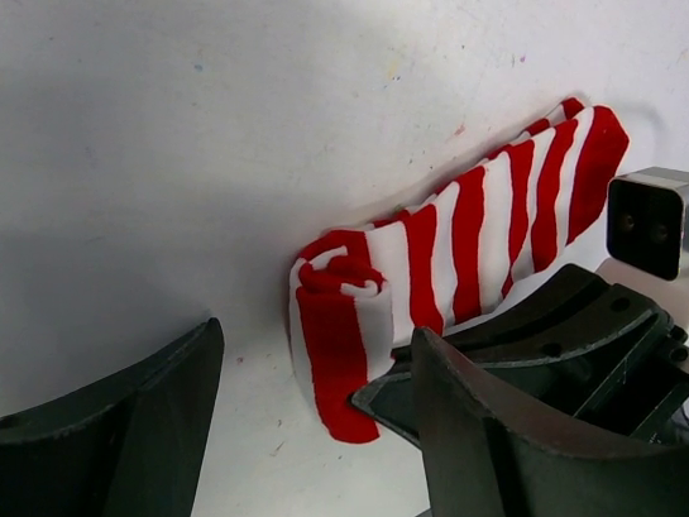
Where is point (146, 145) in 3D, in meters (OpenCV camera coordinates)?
(-0.046, -0.026, 0.115)

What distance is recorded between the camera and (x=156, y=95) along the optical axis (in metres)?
0.112

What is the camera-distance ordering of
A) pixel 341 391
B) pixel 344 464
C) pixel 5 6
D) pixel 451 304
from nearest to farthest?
pixel 5 6, pixel 341 391, pixel 451 304, pixel 344 464

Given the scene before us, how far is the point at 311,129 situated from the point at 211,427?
4.15 inches

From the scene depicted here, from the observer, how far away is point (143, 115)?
112 millimetres

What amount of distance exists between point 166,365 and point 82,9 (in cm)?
7.3

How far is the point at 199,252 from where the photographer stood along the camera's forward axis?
136 millimetres

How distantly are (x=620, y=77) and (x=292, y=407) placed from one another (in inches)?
9.41

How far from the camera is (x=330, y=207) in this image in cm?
16.3

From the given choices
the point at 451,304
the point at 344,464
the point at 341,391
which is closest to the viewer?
the point at 341,391

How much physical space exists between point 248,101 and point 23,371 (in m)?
0.087

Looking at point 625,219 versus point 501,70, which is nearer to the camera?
point 501,70

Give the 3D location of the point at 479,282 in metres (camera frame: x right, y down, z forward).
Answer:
(0.062, 0.011, 0.228)

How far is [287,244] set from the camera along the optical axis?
15.7 cm

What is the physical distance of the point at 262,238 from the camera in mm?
149

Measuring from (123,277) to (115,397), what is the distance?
0.046 meters

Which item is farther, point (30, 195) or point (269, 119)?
point (269, 119)

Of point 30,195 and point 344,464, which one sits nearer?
point 30,195

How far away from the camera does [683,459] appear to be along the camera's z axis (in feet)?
0.125

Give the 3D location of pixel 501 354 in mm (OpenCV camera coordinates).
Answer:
(60, 37, 190)

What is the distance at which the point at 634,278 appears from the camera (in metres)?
0.230

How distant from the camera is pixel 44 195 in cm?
10.5

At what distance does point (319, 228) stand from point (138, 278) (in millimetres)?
60
